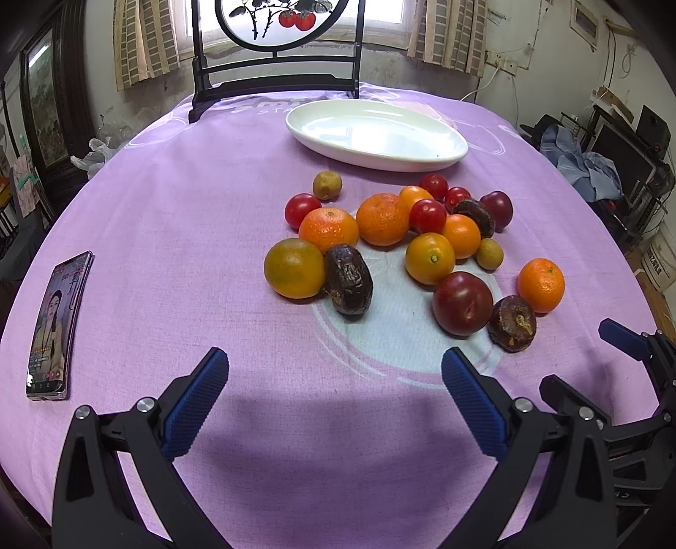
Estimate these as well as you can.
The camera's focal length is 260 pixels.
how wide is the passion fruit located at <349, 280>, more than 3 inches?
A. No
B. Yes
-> A
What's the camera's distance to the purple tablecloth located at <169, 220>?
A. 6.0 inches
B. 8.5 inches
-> B
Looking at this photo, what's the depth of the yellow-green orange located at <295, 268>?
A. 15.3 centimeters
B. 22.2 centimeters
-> A
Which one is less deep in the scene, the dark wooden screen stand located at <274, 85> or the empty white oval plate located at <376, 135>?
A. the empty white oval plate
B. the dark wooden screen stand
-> A
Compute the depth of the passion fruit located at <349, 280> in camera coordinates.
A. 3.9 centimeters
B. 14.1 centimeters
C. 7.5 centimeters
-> B
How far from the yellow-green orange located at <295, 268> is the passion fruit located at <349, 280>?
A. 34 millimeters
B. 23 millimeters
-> A
